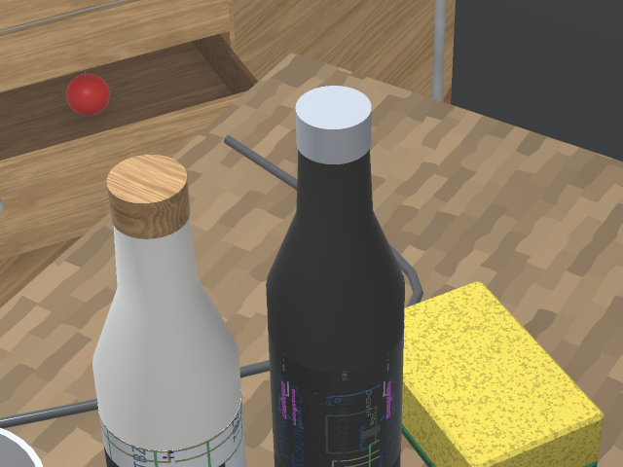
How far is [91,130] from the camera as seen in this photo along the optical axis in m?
2.236

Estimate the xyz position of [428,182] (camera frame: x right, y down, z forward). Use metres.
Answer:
(0.071, -0.031, 0.970)

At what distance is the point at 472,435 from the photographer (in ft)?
2.480

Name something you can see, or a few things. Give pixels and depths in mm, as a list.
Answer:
- sponge [489, 389]: 779 mm

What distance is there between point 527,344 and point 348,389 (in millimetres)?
146

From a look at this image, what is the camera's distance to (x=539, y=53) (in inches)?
51.45

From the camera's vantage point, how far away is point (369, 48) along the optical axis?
2.746 metres

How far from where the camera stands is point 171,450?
65.0 centimetres

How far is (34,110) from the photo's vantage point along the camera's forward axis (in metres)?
2.276

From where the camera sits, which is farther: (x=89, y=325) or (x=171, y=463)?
(x=89, y=325)

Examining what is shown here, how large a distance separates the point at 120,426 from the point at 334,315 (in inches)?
3.89

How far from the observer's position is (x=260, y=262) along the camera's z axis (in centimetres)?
91.6

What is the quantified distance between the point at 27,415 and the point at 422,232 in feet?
0.844

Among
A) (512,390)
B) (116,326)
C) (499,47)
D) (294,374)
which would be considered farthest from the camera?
(499,47)

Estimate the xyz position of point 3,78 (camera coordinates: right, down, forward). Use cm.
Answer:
(-41.1, -20.7, 214.0)

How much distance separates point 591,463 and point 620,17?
548 millimetres

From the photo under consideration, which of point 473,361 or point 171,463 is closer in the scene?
point 171,463

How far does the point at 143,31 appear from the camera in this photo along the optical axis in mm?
2195
